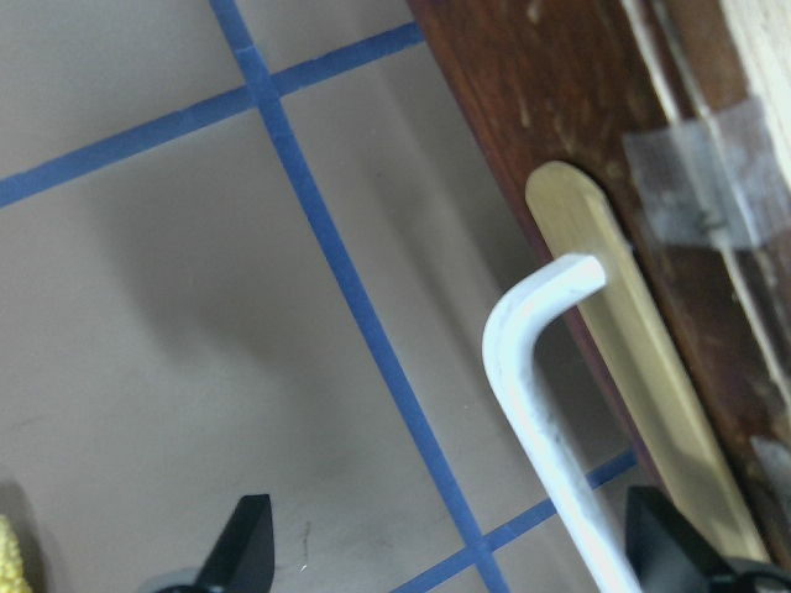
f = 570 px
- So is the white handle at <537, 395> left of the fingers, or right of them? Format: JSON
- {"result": "right"}
